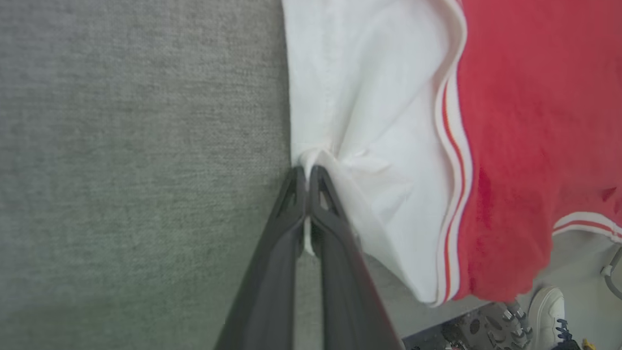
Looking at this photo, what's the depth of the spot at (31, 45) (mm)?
~65 mm

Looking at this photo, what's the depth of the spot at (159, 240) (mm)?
~89 mm

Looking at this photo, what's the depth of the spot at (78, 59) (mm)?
~70 mm

